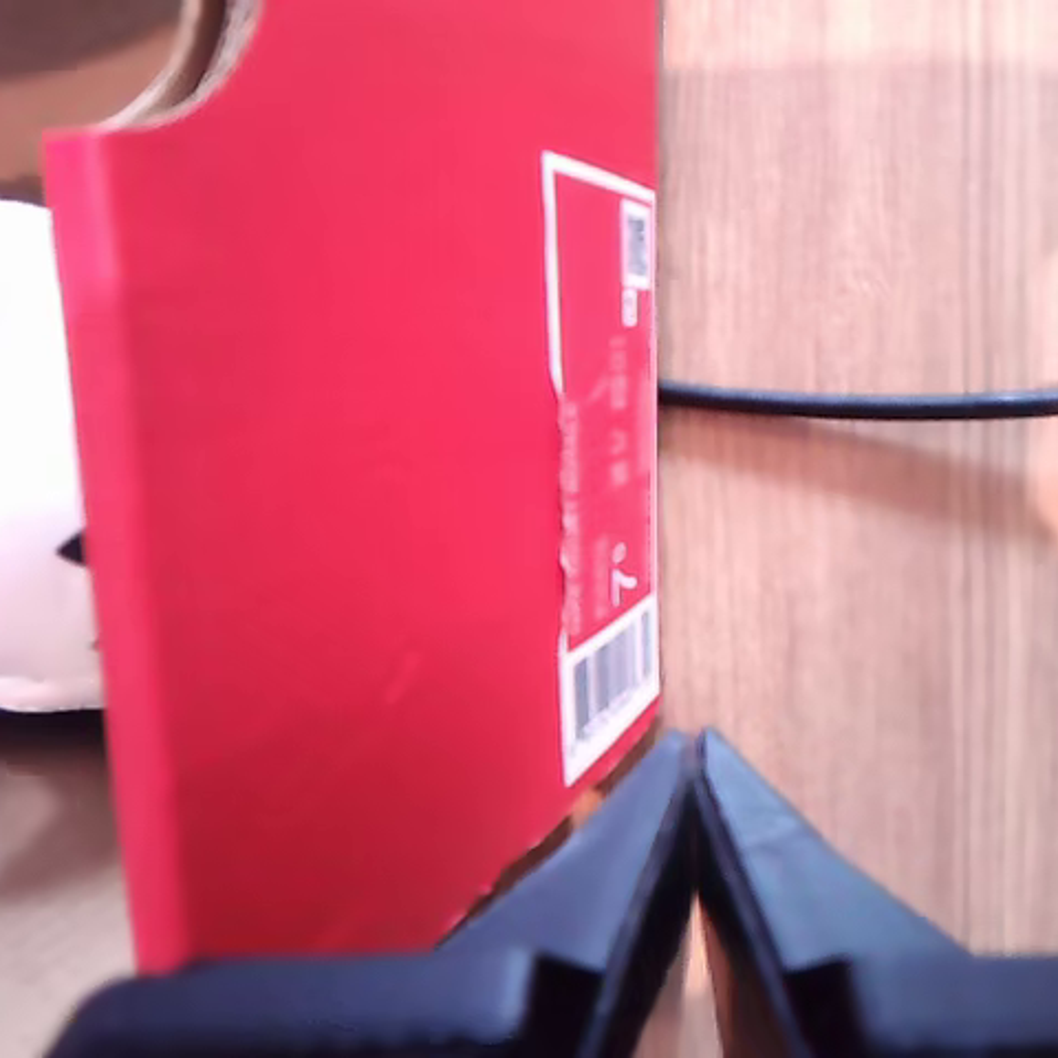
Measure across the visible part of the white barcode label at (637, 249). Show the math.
Physical span ≈ 1.3 cm
Endpoints: (637, 203), (637, 287)
Apparent span = 287 − 203 = 84 px
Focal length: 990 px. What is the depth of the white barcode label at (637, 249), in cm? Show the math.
Distance from the camera = focal length × physical span / apparent span = 990 × 1.3 / 84 = 15.3 cm
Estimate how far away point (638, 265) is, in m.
0.16
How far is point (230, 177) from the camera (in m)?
0.08
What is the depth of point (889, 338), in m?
0.17
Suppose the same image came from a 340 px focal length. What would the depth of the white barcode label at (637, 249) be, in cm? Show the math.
Distance from the camera = focal length × physical span / apparent span = 340 × 1.3 / 84 = 5.3 cm
